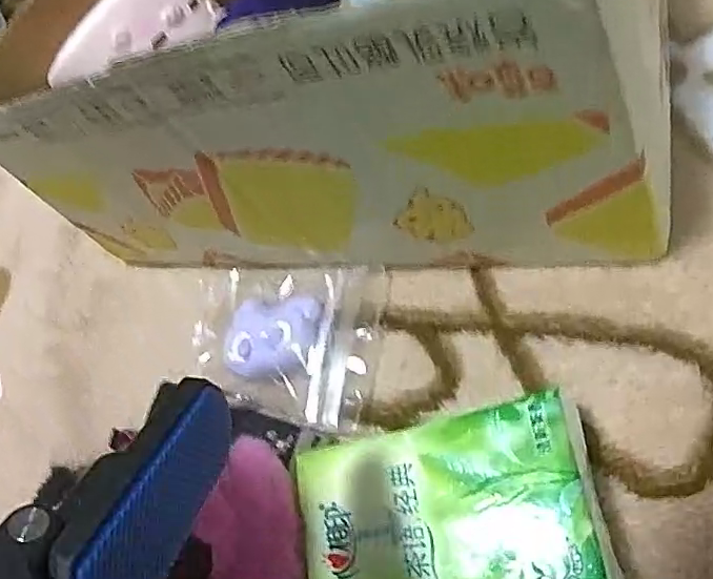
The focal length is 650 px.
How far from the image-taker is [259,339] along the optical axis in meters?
0.222

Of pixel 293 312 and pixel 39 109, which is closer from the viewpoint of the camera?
pixel 39 109

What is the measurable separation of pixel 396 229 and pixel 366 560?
0.311ft

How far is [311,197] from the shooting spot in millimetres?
186

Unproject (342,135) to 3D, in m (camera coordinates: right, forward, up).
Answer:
(-0.004, 0.153, 0.037)

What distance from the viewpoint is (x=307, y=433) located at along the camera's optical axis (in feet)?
0.631

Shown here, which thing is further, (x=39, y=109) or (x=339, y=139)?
(x=39, y=109)

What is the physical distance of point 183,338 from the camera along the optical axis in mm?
252

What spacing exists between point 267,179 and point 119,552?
0.123 meters

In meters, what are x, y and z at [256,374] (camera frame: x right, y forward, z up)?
(-0.035, 0.220, -0.029)

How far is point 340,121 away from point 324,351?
88mm

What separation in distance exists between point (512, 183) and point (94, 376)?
204mm

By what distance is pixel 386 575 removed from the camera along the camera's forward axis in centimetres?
14.5

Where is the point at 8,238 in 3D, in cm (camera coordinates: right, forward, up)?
(-22.3, 36.9, 2.4)

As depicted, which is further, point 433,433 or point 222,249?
point 222,249

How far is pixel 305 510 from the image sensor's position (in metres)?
0.162

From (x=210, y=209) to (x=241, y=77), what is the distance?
7.8 centimetres

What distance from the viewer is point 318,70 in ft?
0.433

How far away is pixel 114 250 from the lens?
0.279 metres

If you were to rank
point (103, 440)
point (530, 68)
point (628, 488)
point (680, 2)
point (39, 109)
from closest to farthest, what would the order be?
point (530, 68), point (628, 488), point (39, 109), point (680, 2), point (103, 440)

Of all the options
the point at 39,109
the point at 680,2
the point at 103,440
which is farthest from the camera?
the point at 103,440

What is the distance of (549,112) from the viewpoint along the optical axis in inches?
4.96

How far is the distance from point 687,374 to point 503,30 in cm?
10.4
